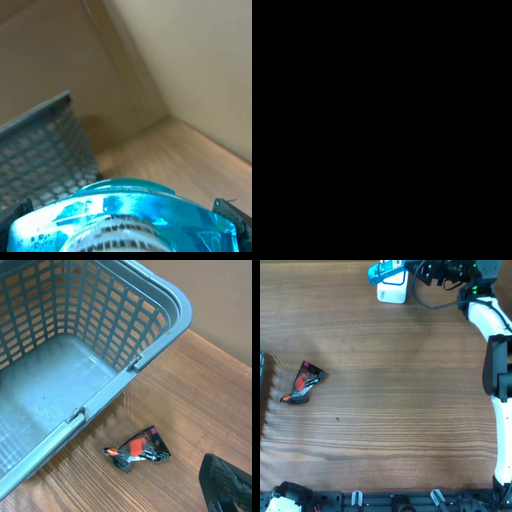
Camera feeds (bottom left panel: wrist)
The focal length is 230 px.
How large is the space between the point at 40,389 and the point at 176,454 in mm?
347

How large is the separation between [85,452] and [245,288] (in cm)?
56.0

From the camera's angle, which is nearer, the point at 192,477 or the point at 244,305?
the point at 192,477

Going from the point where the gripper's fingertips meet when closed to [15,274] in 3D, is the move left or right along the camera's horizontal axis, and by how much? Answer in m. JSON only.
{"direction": "left", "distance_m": 0.177}

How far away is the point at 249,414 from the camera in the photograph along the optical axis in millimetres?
651

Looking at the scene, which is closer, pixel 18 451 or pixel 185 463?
pixel 18 451

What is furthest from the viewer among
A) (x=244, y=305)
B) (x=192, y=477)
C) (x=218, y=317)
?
(x=218, y=317)

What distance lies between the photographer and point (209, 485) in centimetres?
9.5

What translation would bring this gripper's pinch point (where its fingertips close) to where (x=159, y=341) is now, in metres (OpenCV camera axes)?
(0.059, -0.093, 0.218)

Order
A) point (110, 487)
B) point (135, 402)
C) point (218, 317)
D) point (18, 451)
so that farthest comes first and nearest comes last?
point (218, 317)
point (135, 402)
point (110, 487)
point (18, 451)

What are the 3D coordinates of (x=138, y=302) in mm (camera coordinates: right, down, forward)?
(20, -149, 416)

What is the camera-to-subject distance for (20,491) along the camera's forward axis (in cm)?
41.7

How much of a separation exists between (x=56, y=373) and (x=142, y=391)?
22.7 centimetres

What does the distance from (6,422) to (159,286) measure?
0.396 metres

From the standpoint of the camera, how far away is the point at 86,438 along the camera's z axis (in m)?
0.504

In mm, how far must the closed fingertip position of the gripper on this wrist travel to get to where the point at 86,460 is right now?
413

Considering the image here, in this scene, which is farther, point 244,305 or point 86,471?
point 244,305

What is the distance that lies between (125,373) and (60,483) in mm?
299

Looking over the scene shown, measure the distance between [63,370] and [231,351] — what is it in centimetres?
51.6

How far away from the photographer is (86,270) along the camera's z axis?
443mm

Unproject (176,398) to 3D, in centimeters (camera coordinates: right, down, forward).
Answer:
(12.6, 3.2, 61.9)

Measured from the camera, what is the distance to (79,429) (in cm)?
24.2

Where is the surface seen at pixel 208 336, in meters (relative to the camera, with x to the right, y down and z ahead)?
(0.251, -0.154, 0.760)

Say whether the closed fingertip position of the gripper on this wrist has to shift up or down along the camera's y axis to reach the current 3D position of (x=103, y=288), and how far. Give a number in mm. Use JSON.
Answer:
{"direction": "up", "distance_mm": 228}

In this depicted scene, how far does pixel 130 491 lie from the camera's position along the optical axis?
0.475 metres

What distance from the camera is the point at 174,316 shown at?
0.367m

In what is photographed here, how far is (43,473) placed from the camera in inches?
17.53
